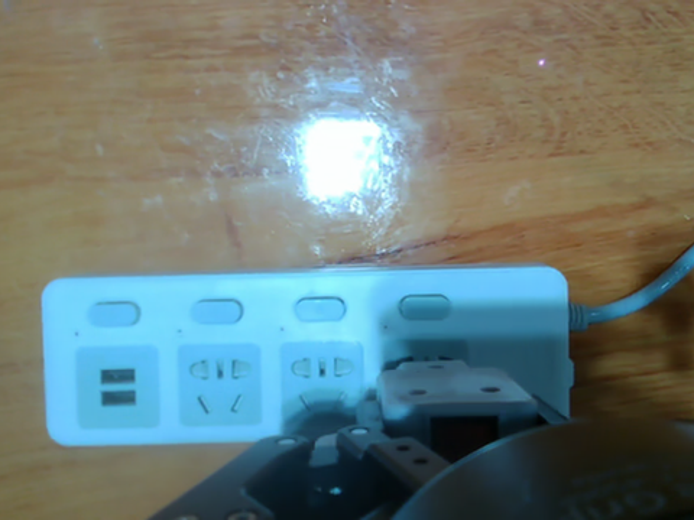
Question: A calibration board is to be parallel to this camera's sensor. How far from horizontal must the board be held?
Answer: 2°

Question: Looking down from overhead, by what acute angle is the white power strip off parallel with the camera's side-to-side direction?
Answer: 2°

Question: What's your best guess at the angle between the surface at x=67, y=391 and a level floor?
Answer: 1°

